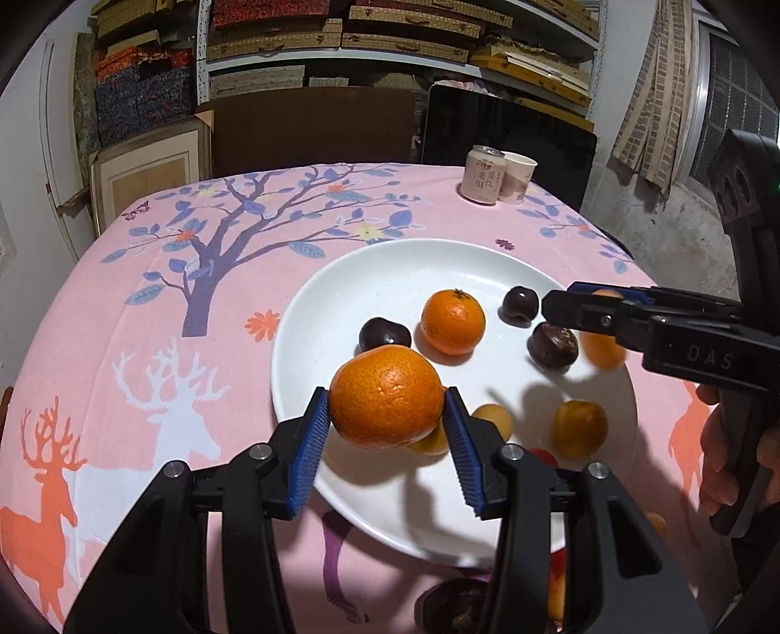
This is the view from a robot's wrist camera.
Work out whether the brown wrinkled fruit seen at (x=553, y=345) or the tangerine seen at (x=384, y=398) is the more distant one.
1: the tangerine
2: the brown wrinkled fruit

2: the brown wrinkled fruit

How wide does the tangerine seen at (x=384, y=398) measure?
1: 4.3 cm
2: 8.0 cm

1: 4.3 cm

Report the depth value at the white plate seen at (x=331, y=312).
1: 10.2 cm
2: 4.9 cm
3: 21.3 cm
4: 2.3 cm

3: 21.3 cm

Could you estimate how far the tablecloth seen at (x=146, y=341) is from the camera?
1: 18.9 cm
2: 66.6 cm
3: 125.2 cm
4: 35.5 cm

1: 18.9 cm

